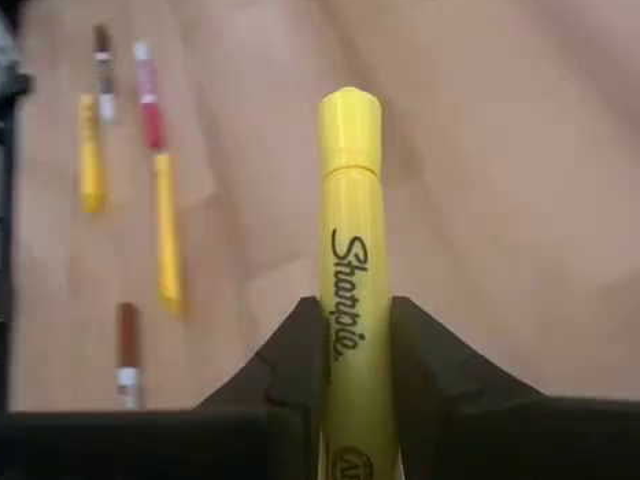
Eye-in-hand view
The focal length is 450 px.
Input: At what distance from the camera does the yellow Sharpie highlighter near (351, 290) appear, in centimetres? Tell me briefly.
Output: Measured from the camera, the yellow Sharpie highlighter near (351, 290) is 9.8 centimetres away.
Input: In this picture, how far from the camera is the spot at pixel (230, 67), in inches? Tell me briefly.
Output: The spot at pixel (230, 67) is at a depth of 15.0 inches.
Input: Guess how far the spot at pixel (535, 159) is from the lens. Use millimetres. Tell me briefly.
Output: The spot at pixel (535, 159) is at a depth of 268 millimetres.
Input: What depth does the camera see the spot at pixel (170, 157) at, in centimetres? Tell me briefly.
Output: The distance from the camera to the spot at pixel (170, 157) is 36.1 centimetres.
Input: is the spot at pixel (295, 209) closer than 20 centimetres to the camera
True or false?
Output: false
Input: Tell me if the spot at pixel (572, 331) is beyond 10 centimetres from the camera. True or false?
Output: true
